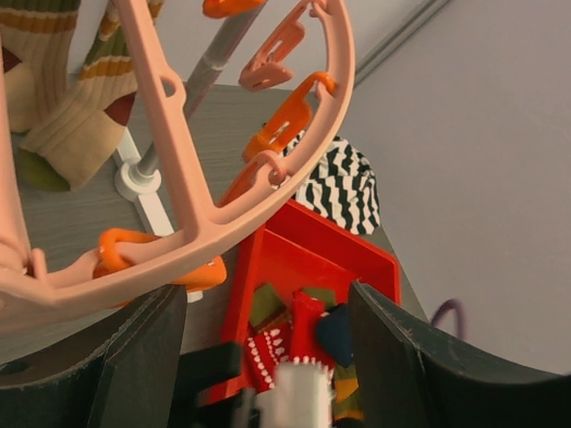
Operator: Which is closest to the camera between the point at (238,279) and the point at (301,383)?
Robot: the point at (301,383)
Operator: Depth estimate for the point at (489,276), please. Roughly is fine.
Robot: roughly 33 inches
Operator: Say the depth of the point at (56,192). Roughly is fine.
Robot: roughly 21 inches
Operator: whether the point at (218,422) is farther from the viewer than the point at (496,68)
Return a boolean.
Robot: false
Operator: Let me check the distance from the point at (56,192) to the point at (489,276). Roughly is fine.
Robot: roughly 30 inches
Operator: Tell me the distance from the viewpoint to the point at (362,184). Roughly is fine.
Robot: roughly 33 inches
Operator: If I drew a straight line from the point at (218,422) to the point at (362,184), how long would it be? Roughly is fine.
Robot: roughly 25 inches
